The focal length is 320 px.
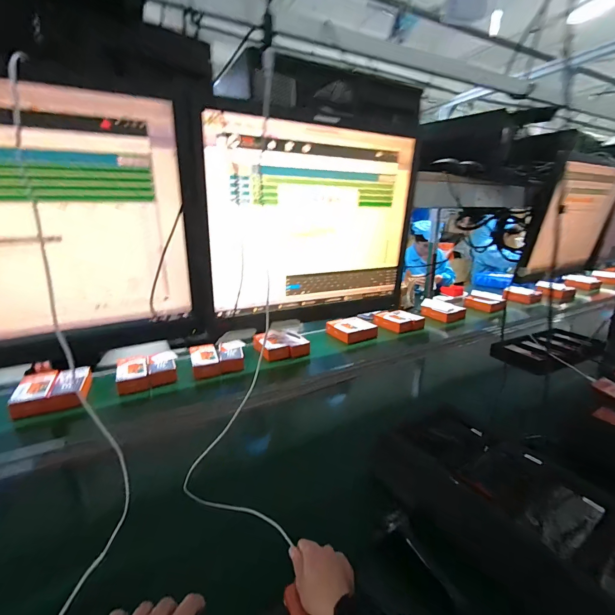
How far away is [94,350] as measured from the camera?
4.271ft

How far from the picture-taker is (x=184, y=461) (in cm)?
126.5

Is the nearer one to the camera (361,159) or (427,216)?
(361,159)

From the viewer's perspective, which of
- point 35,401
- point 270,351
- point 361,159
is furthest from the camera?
point 270,351

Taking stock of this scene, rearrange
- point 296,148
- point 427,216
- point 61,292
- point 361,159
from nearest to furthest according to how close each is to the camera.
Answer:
point 61,292
point 296,148
point 361,159
point 427,216

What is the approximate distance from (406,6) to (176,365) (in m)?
1.251

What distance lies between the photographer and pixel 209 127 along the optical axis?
40.2 centimetres

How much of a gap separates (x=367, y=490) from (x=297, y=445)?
1.593 ft

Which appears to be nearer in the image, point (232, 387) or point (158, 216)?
point (158, 216)

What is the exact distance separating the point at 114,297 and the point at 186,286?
9.0cm

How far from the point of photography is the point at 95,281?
0.410 m

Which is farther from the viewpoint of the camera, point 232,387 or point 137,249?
point 232,387

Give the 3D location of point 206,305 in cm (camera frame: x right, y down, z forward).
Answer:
(-14.9, -0.3, 47.8)

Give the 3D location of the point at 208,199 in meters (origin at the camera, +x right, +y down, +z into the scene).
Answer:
(-0.132, -0.145, 0.433)

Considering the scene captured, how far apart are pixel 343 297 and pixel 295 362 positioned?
3.068 feet

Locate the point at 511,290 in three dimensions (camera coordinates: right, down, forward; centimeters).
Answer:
(146.8, -12.2, 232.6)

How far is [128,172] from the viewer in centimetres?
38.1

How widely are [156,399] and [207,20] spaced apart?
1.192 m

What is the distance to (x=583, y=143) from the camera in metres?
1.186

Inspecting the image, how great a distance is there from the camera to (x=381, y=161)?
53.0 centimetres

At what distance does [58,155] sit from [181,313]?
0.751 ft

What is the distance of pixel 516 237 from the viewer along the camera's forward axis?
851 millimetres

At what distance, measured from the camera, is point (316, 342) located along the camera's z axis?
1.716 meters
